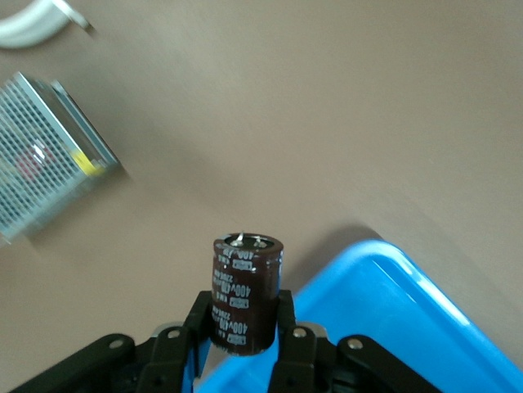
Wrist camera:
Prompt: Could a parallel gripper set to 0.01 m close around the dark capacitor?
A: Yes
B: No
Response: B

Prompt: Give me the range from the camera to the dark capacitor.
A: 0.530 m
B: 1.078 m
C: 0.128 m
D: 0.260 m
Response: C

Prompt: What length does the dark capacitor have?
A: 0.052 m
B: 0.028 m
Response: A

